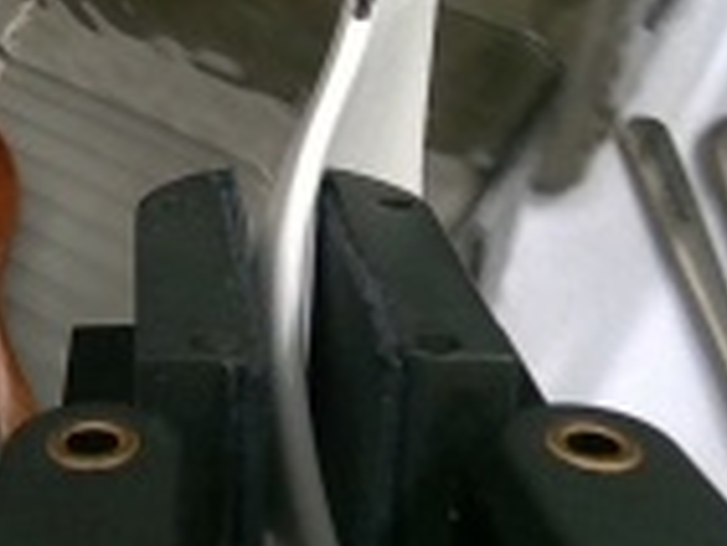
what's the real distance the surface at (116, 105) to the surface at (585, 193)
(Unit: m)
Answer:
0.129 meters
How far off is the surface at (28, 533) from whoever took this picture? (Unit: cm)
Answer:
6.2 centimeters
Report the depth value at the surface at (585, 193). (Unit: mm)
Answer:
302 millimeters
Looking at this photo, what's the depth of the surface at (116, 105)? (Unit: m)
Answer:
0.309 meters
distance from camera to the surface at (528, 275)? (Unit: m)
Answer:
0.286 meters
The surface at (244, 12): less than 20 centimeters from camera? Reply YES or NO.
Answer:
NO
